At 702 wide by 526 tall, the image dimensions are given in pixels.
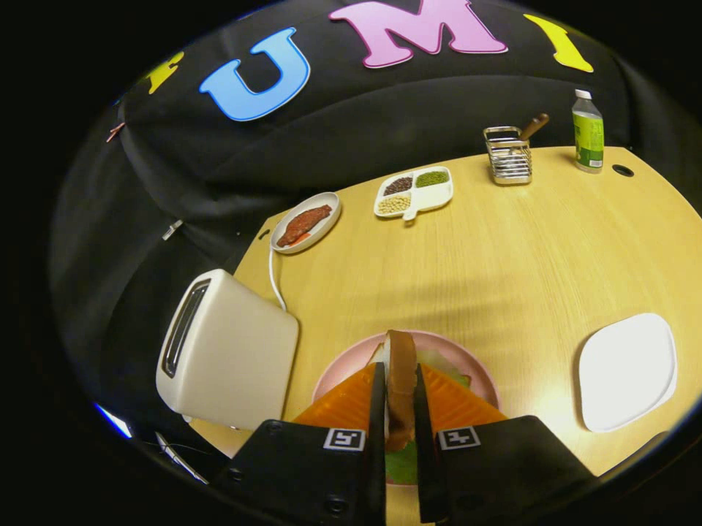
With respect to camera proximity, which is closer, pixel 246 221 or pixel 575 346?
pixel 575 346

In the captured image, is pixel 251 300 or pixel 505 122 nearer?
pixel 251 300

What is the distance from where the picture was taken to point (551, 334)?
0.17 metres

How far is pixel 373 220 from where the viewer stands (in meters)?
0.47

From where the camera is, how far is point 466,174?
0.44 meters

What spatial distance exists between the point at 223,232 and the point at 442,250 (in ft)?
2.74

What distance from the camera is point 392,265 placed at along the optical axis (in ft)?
1.18

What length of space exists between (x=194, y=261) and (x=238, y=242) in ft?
0.68

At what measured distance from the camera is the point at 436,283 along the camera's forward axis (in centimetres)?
29.6

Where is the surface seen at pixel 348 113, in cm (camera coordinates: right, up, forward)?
(-3.0, 41.9, 48.2)

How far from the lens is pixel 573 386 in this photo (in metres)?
0.12

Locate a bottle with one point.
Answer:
(588,131)

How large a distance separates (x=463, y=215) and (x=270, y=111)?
571 mm

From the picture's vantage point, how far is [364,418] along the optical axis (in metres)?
0.08

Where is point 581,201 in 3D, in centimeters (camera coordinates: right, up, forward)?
(37.2, 13.0, 24.7)

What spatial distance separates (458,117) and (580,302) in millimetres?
532

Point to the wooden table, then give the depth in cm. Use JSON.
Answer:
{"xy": [525, 248], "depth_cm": 25.9}

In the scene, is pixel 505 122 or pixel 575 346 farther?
pixel 505 122

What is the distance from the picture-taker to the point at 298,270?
471 millimetres
